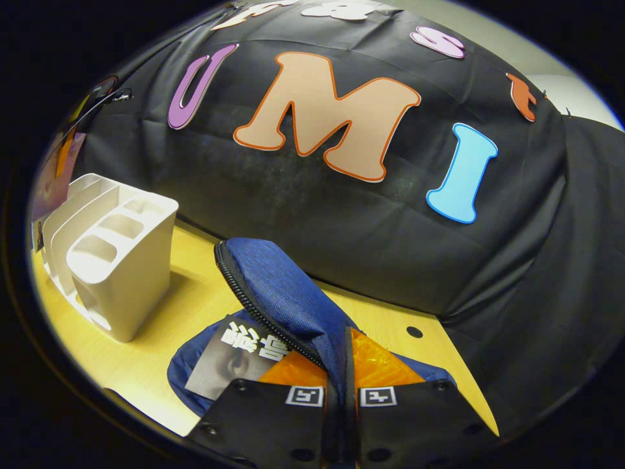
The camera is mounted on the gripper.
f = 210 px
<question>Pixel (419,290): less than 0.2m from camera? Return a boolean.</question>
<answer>false</answer>
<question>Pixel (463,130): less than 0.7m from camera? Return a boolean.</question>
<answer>true</answer>
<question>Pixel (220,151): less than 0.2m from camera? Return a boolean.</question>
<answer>false</answer>
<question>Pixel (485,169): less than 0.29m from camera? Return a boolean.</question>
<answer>false</answer>
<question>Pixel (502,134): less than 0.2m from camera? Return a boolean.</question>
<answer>false</answer>
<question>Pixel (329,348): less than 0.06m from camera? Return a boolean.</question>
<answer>false</answer>
